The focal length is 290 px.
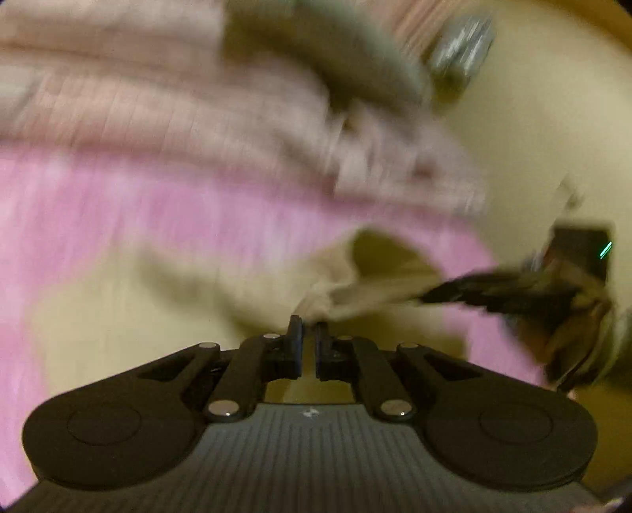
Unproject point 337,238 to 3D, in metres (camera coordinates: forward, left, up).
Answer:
(0.385, -0.037, 0.018)

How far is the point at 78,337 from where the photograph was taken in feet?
0.454

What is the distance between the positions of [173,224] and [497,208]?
6.025 feet

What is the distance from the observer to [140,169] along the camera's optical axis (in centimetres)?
26.0

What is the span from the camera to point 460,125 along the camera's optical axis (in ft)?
5.468

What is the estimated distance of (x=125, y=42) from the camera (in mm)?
196

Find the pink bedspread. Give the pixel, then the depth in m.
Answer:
(119, 213), 0.216 m

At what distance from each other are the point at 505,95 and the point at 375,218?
1737mm

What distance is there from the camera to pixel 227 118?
11.65 inches

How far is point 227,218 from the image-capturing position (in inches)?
11.45

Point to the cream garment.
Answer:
(166, 300)

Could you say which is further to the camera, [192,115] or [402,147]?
[402,147]

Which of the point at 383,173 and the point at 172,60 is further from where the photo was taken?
the point at 383,173

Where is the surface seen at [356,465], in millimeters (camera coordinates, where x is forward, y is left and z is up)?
(44, -9, -39)

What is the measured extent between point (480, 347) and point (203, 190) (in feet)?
1.562

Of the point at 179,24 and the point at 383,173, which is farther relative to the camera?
the point at 383,173

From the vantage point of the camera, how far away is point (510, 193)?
1.462 meters

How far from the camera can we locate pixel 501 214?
4.980 ft

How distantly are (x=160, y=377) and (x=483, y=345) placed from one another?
0.509 meters

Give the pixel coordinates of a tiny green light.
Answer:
(605, 249)
